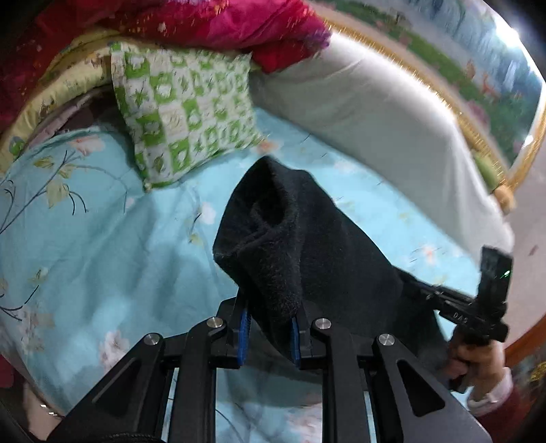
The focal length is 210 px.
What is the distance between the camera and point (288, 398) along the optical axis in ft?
0.544

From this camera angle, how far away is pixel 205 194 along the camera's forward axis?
0.951ft

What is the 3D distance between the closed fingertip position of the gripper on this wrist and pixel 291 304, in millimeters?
51

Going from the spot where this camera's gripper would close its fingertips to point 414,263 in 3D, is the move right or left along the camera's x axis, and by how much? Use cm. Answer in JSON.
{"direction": "right", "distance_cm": 36.8}

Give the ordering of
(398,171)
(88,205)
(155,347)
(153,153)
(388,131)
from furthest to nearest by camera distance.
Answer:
(398,171) → (388,131) → (153,153) → (88,205) → (155,347)

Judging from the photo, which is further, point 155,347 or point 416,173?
point 416,173

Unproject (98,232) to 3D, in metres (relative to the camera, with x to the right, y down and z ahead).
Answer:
(-0.182, 0.003, 0.172)

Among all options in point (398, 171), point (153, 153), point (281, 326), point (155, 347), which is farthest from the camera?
point (398, 171)

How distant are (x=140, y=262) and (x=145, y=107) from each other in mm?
186

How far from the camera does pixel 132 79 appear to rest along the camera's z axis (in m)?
0.165

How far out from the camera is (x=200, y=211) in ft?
0.878

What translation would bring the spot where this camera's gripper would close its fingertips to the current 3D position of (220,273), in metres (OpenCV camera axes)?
(-0.055, 0.015, 0.105)

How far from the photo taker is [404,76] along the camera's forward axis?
380 mm

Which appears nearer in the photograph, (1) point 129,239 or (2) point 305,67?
(1) point 129,239

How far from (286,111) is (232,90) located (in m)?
0.254

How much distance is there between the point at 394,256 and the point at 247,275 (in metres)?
0.445

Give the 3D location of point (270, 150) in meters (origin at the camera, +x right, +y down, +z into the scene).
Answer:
(0.003, -0.185, 0.467)

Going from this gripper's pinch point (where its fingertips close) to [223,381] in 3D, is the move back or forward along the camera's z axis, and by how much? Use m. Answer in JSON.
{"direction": "forward", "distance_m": 0.028}

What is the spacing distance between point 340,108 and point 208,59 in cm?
37.9

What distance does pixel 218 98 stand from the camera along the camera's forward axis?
310 mm

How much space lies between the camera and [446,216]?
551 millimetres

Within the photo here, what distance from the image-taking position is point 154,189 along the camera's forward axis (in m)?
0.253

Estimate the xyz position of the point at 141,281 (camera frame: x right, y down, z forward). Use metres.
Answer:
(-0.124, 0.050, 0.176)

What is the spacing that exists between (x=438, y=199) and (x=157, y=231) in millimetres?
766

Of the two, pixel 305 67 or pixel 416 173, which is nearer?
pixel 305 67

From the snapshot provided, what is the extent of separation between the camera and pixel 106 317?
0.139 metres

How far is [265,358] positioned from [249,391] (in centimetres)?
4.1
